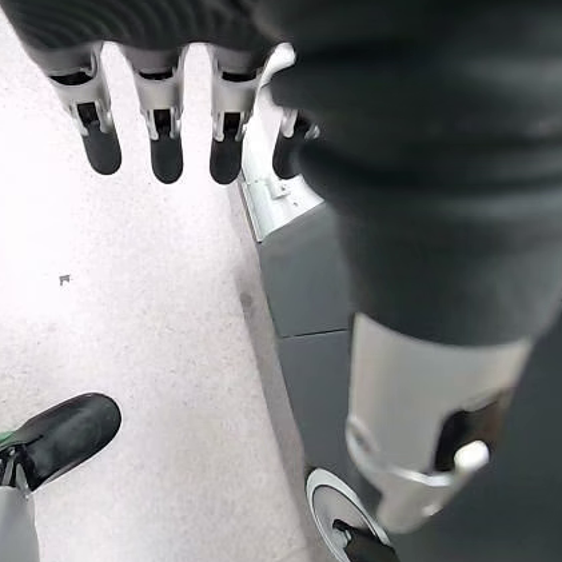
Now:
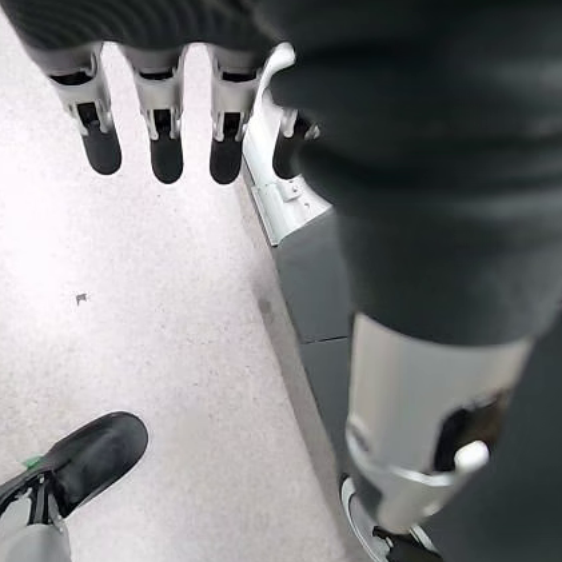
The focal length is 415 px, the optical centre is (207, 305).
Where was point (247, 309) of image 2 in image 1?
[228, 301]
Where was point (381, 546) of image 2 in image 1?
[339, 539]
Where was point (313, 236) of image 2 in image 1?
[297, 234]
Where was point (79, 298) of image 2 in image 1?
[62, 279]
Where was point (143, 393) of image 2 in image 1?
[120, 376]
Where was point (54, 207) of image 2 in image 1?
[43, 187]
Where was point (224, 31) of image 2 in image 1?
on the gripper
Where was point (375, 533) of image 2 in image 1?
[335, 526]
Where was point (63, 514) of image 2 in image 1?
[30, 486]
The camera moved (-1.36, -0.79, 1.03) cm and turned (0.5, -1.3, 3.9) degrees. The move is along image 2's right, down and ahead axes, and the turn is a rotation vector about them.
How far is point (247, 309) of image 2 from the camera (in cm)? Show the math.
In image 1: (228, 301)
Lens distortion: small
Without the rotation = (228, 301) rotated by (-0.5, 1.3, -3.9) degrees = (237, 303)
Parallax in x = 237 - 247 = -10 px
Pixels from centre = 237 - 207 = 30 px
Depth = (focal length · move right - pixels from centre · move ahead) / parallax = (415 · (-1.36) - 30 · 1.03) / (-10) = (-564.4 - 30.9) / (-10) = -595.3 / (-10) = 59.5 cm
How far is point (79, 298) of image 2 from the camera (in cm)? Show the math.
In image 1: (62, 279)
Lens distortion: small
Without the rotation = (62, 279) rotated by (-0.5, 1.3, -3.9) degrees = (71, 292)
Parallax in x = 71 - 79 = -8 px, too small to triangulate
Estimated depth ≈ 54.2 cm
